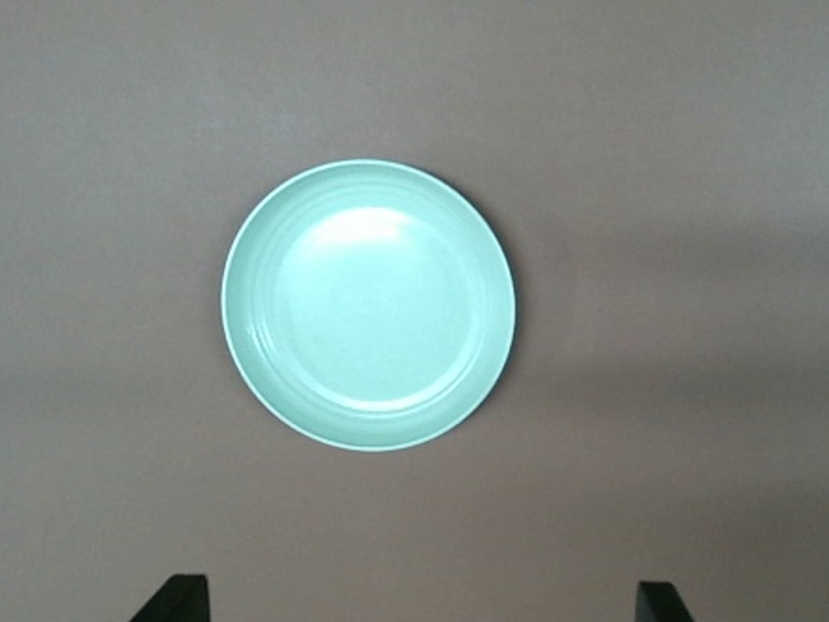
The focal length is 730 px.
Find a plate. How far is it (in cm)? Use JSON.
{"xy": [366, 296], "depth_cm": 50.9}
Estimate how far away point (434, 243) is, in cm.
49.8
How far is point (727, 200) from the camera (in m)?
0.490
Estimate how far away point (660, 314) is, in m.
0.508
